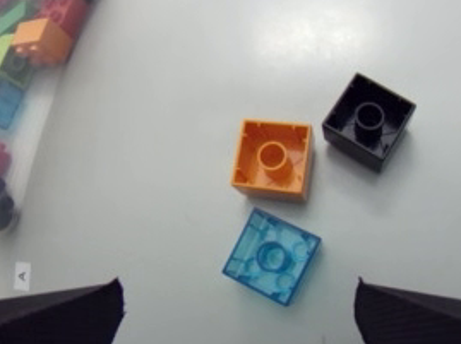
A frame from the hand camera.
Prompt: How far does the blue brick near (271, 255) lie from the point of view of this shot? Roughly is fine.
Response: about 0.16 metres

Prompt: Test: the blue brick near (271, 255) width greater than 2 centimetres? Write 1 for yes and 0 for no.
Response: 1

